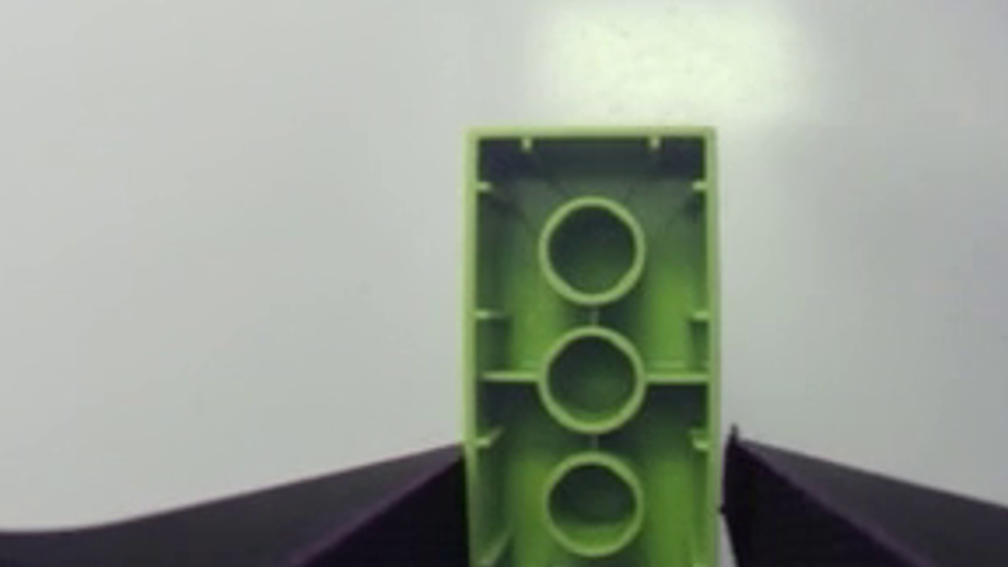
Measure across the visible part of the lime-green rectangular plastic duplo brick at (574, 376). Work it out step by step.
True span ≈ 3.0 cm
Endpoints: (467, 376), (715, 376)
Apparent span = 715 - 467 = 248 px
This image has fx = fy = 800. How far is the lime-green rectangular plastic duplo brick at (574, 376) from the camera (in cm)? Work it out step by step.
Distance from the camera = focal length * true span / apparent span = 800 * 3.0 / 248 = 9.7 cm
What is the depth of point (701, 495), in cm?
9.4
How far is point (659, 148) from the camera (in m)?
0.10
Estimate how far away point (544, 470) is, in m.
0.10
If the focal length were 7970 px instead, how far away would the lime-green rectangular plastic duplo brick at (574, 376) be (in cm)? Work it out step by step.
Distance from the camera = focal length * true span / apparent span = 7970 * 3.0 / 248 = 96.4 cm
